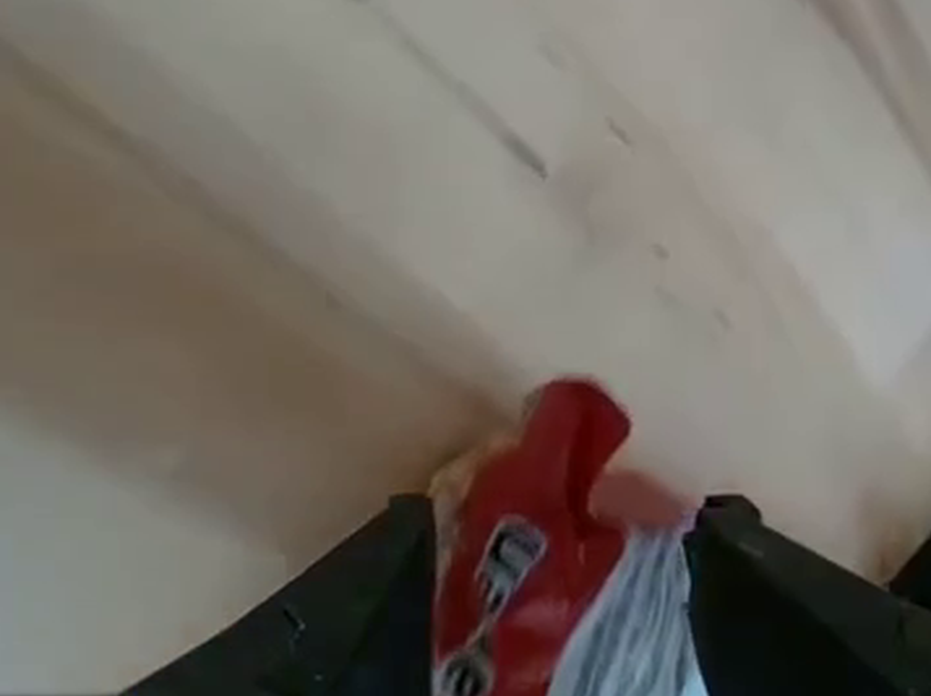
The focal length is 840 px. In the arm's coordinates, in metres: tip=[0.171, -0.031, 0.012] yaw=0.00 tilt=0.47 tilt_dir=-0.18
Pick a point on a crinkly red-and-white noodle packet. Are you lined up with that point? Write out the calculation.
Crinkly red-and-white noodle packet: at (538, 632)
Going straight down, the gripper lands at: (567, 531)
Offset right in the picture ≈ -0.006 m
Offset up in the picture ≈ -0.011 m
Picture right, in the arm's axes = (cos(yaw), sin(yaw)) = (cos(0.00), sin(0.00)) = (1.000, 0.000)
Picture up, in the arm's axes = (-sin(yaw), cos(yaw)) = (0.000, 1.000)
Move = offset right × picture right + offset up × picture up = -0.006 × (1.000, 0.000) + (-0.011) × (0.000, 1.000) = (-0.006, -0.011) m
Target = tip + move = (0.171, -0.031) + (-0.006, -0.011) = (0.165, -0.042) m
Distance to move = √((-0.006)² + (-0.011)²) = 0.013 m
Lined up (within 0.02 m)? 0.013 < 0.02, so yes
